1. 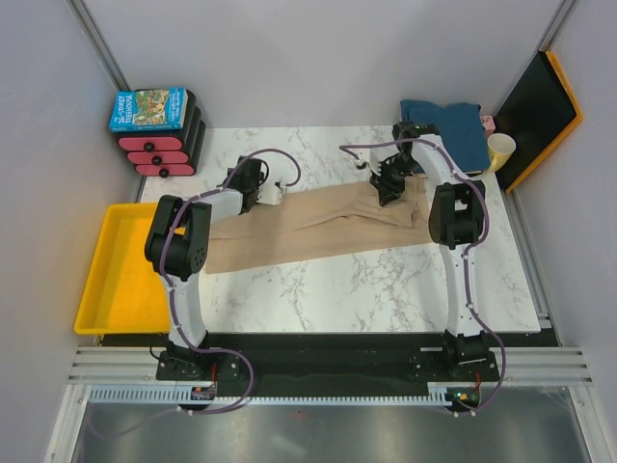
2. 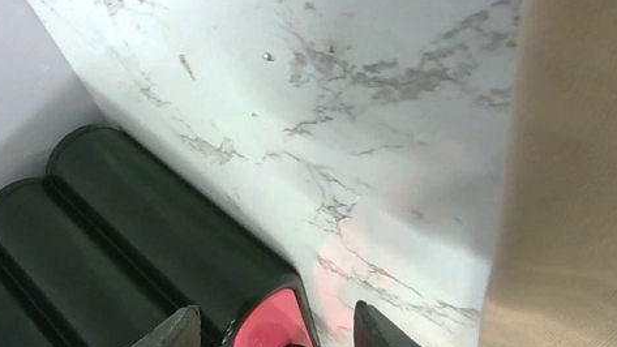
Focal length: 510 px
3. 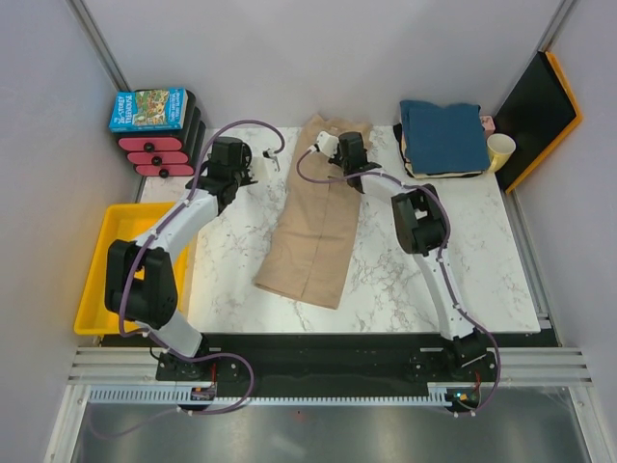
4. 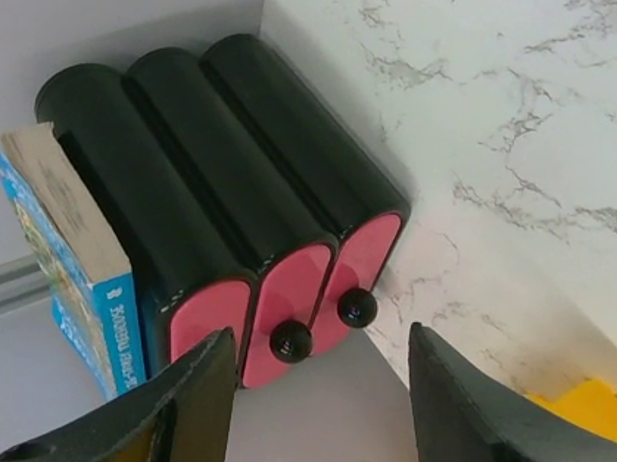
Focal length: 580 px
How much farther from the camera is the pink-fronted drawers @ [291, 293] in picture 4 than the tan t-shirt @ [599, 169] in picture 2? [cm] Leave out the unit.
28.7
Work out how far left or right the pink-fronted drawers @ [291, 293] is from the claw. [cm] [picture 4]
left: 2.1
